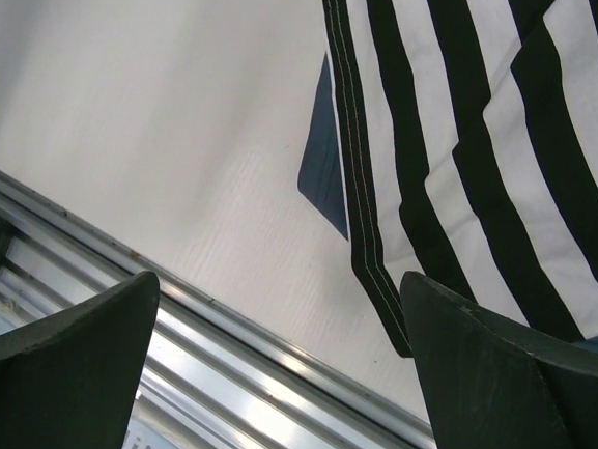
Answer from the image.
### Which is the closer of the two, the point at (x=543, y=256) or the point at (x=410, y=101)? Answer in JSON.
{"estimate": "point at (x=543, y=256)"}

### Which object lies further away from the lens, the point at (x=111, y=212) or the point at (x=377, y=153)? Answer in JSON.
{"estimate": "point at (x=111, y=212)"}

### Could you estimate how much farther the point at (x=247, y=438) is from the camera than the point at (x=483, y=342)? Measure in cm. Round it. Answer in JSON.
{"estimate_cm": 21}

### Estimate how far from the lens the point at (x=212, y=251) is. Measure in cm. Round it. Answer in JSON.
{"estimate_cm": 31}

### The point at (x=543, y=256) from the point at (x=247, y=438), distance? Measure in cm. Round it. Answer in JSON.
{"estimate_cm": 23}

